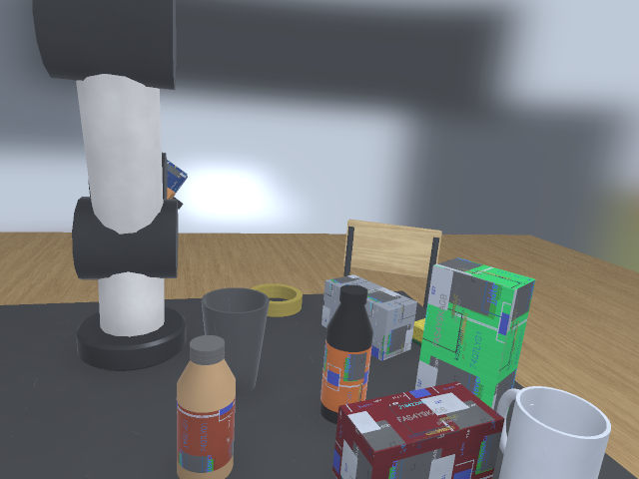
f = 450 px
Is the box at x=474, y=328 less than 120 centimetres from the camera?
yes
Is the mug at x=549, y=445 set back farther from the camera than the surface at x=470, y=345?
no
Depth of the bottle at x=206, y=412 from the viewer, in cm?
38 centimetres
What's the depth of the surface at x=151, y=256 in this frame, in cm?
55 centimetres
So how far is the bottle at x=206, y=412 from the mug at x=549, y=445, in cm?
28 centimetres
